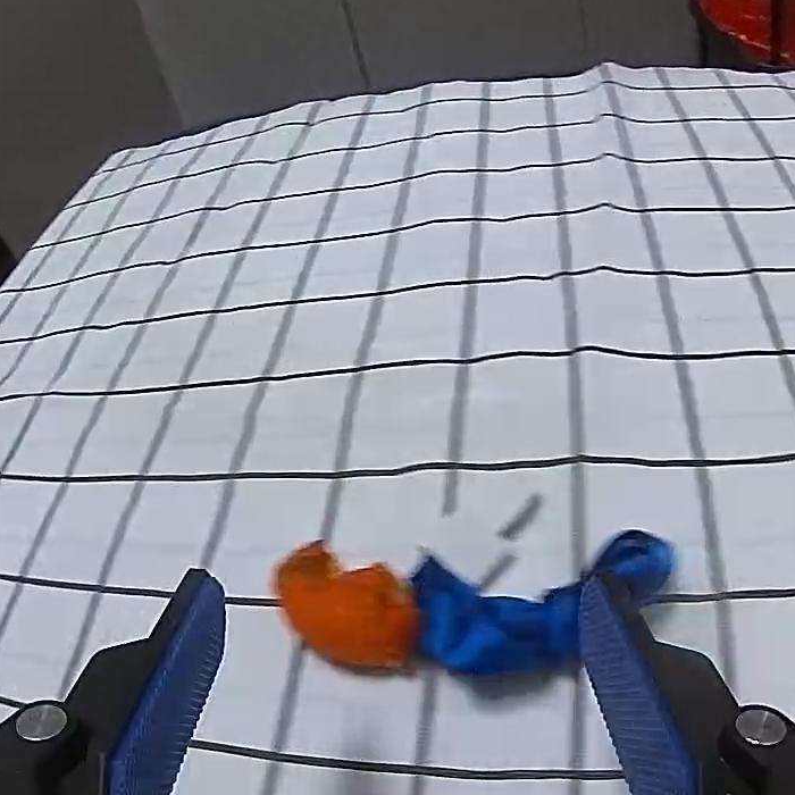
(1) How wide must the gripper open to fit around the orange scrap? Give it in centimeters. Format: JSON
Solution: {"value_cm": 2.7}
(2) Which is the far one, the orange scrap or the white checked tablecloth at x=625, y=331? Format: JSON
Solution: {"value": "white checked tablecloth"}
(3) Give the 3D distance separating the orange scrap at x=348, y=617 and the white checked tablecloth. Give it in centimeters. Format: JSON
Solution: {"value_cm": 14.4}
